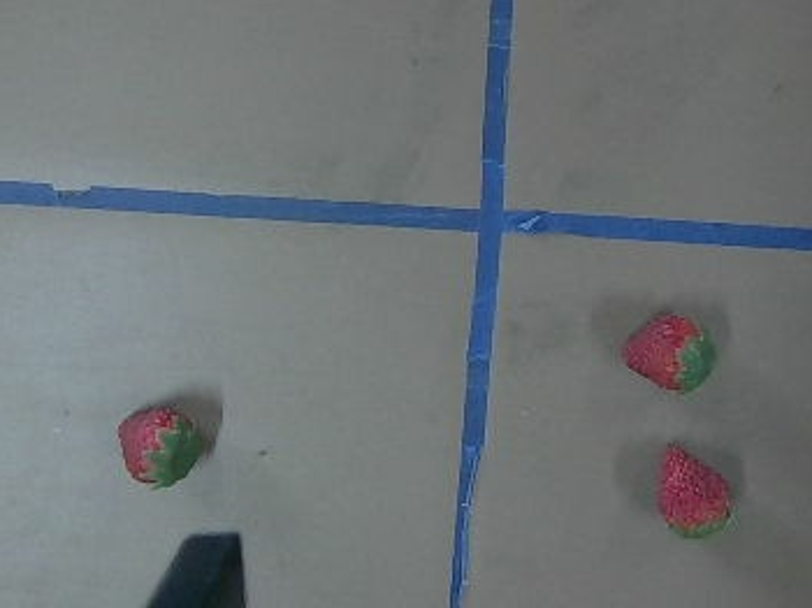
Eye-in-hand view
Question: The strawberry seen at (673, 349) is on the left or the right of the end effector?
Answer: Right

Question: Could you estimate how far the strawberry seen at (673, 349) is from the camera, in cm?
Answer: 45.5 centimeters

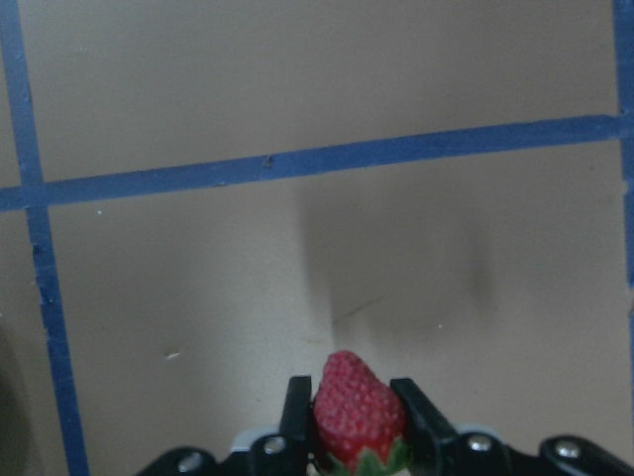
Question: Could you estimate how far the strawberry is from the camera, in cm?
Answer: 13.0 centimeters

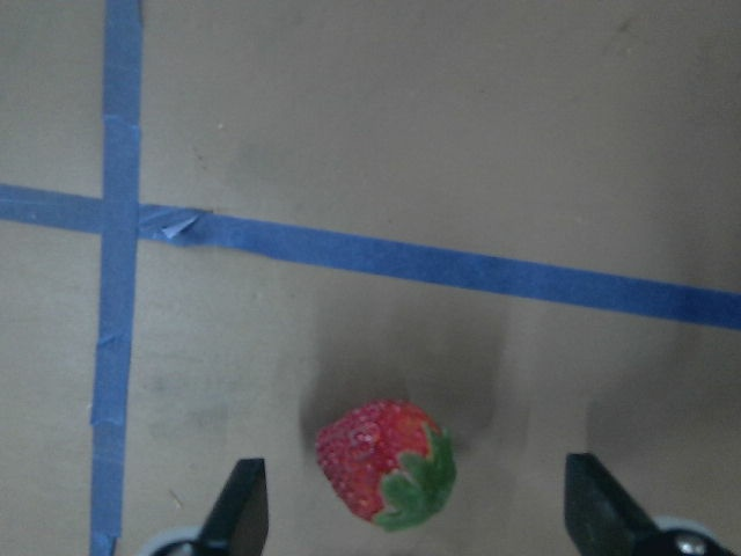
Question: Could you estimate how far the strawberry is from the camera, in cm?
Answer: 13.2 centimeters

